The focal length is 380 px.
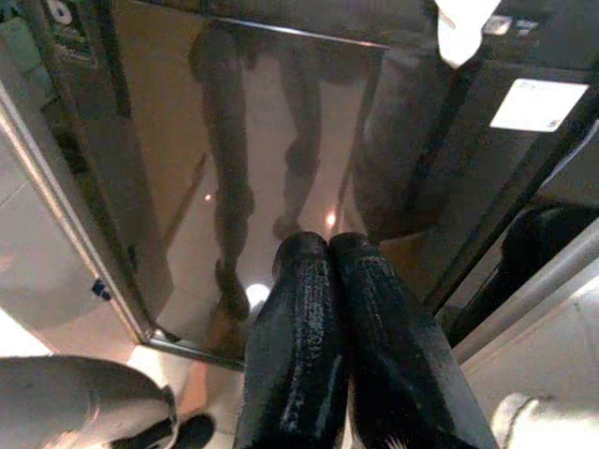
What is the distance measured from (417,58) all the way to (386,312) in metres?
0.275

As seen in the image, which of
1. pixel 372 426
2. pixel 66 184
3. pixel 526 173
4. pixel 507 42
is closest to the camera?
pixel 372 426

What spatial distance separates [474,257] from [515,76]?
0.230m

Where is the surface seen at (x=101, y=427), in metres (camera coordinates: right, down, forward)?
(-0.175, 0.187, 0.336)

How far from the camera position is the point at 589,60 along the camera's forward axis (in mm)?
268

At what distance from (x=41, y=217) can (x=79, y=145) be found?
0.402 ft

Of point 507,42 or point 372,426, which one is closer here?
point 372,426

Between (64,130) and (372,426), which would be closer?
(372,426)

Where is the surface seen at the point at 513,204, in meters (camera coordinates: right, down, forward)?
(0.216, -0.014, 0.378)

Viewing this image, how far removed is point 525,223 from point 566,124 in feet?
0.408

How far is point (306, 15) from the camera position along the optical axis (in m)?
0.287

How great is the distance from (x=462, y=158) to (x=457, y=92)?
7.0 cm

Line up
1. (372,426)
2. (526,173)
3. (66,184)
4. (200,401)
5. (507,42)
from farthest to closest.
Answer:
(200,401) → (66,184) → (526,173) → (507,42) → (372,426)

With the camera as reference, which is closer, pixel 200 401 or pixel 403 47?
pixel 403 47

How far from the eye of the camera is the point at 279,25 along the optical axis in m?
0.298

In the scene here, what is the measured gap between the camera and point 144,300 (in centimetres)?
74.6

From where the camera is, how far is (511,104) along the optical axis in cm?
30.0

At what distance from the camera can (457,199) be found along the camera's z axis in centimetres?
38.7

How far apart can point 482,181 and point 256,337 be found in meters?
0.355

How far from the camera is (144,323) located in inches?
31.77

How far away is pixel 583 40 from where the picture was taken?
26.1 centimetres

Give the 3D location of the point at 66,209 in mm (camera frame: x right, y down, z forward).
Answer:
(-313, -13, 510)

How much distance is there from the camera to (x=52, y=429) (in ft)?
0.910
